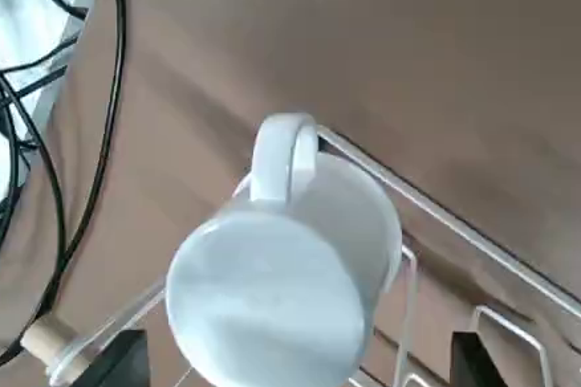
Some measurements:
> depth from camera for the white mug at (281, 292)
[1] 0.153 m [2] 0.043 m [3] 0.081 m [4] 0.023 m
1
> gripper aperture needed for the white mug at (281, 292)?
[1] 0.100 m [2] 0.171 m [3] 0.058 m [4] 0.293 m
3
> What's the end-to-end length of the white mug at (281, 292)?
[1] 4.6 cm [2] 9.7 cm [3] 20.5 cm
2
